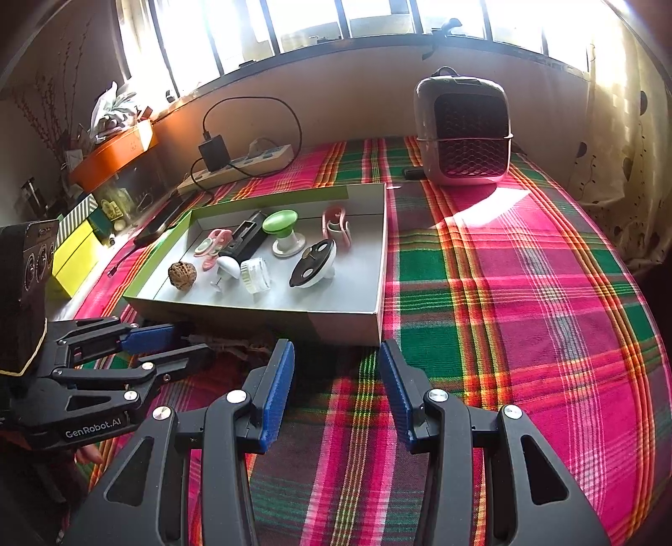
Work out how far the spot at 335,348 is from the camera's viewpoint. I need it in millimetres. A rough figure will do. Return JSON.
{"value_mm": 159}
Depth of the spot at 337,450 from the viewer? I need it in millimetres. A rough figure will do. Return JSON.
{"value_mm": 116}
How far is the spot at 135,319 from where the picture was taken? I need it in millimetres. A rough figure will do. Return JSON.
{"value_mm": 221}
